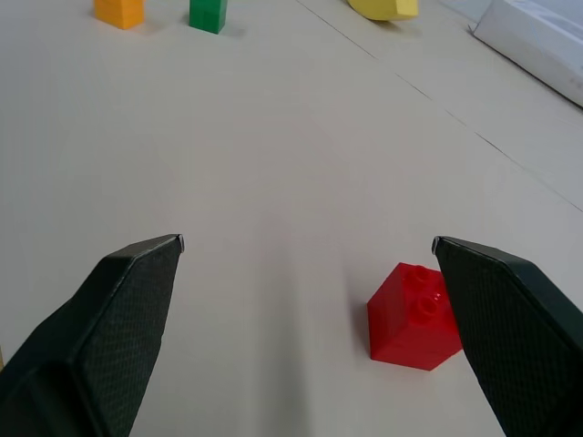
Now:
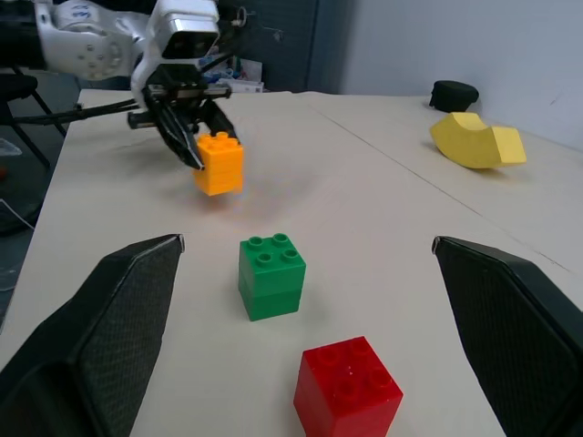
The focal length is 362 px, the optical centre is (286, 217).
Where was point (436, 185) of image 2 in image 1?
[341, 31]
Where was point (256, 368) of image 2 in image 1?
[196, 147]
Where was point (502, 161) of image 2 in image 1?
[397, 12]
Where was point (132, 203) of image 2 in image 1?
[41, 23]
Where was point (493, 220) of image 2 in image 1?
[384, 61]
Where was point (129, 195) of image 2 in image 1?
[35, 15]
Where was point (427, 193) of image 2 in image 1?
[332, 36]
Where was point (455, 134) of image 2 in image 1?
out of view
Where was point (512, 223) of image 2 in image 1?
[399, 64]
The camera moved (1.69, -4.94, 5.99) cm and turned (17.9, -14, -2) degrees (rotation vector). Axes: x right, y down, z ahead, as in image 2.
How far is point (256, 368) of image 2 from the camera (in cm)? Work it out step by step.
In image 1: (196, 147)
Lens distortion: small
With the camera's turn undone = (196, 147) rotated by (-17.9, 14, 2) degrees = (288, 261)
Shift in y = 261 - 368 = -107 px
Pixels from centre = 261 - 217 = 44 px
Depth = (focal length × move down - pixels from centre × move ahead) / shift = (362 × (-4.94) - 44 × 5.99) / (-107) = (-1788.28 - 263.56) / (-107) = -2051.84 / (-107) = 19.2 cm
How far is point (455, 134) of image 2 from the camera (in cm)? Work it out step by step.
In image 1: out of view, so can't triangulate
Depth ≈ 49.9 cm
